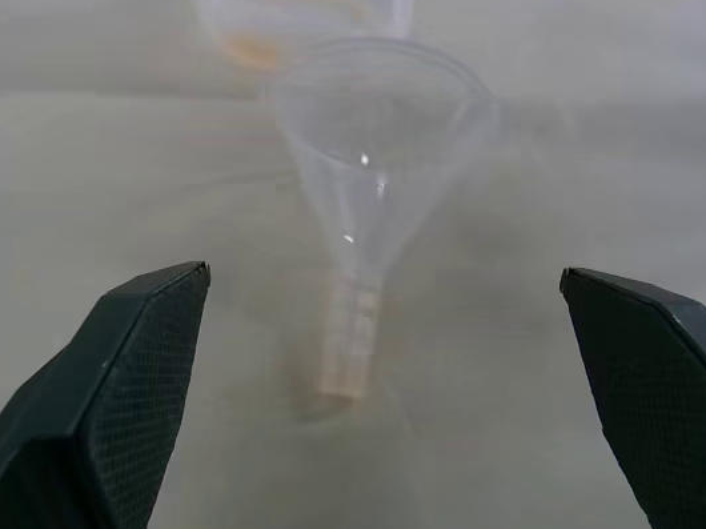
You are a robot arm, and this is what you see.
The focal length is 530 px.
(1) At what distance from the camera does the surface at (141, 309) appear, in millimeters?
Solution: I'd say 72 millimeters.
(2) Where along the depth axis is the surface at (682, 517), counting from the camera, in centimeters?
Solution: Depth: 6.7 centimeters.
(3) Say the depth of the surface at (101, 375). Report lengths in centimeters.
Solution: Around 6.1 centimeters.
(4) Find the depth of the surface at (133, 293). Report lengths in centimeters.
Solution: It's roughly 7.4 centimeters from the lens.
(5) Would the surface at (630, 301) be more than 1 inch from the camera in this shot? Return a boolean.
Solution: true
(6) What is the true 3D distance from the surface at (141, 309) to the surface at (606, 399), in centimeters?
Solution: Roughly 7.3 centimeters in a straight line.
